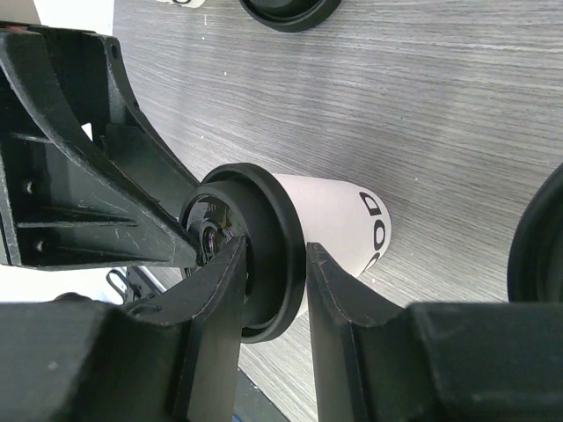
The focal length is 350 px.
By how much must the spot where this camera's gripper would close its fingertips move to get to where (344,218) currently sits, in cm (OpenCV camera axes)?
(3.6, -1.4, 3.7)

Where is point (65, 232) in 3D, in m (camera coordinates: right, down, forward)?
(-0.104, 0.011, 0.164)

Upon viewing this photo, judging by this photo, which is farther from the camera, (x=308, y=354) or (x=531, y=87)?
(x=531, y=87)

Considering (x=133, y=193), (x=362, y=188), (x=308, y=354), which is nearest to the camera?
(x=308, y=354)

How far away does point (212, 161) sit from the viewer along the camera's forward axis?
367mm

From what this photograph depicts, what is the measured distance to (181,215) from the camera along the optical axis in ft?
0.581

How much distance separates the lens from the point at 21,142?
139 mm

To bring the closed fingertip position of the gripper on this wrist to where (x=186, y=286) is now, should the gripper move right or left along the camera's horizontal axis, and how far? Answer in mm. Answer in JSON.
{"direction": "left", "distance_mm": 23}

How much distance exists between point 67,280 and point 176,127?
480 millimetres

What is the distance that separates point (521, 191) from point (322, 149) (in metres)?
0.135

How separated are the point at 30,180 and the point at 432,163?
21.2 cm

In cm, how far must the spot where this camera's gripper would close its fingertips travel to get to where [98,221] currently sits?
8.2

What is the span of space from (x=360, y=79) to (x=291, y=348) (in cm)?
23.2

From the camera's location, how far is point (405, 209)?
0.227 m

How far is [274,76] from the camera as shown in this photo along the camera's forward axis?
11.61 inches

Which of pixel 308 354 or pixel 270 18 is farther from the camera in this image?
pixel 270 18

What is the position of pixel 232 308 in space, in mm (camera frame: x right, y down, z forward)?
(-11, 22, 77)

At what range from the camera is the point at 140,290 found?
1.661 feet

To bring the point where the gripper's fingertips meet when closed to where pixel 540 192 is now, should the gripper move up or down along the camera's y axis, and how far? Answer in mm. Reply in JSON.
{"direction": "up", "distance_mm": 22}

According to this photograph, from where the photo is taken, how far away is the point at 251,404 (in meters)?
0.357

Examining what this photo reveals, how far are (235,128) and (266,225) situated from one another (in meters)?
0.215

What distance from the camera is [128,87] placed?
0.665ft

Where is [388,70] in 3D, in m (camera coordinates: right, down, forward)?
(0.070, -0.092, 0.226)

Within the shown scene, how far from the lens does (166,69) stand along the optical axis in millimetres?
414

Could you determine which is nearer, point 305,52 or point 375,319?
point 375,319

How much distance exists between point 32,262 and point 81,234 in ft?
0.075

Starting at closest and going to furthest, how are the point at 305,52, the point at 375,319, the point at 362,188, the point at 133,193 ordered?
the point at 375,319
the point at 133,193
the point at 362,188
the point at 305,52
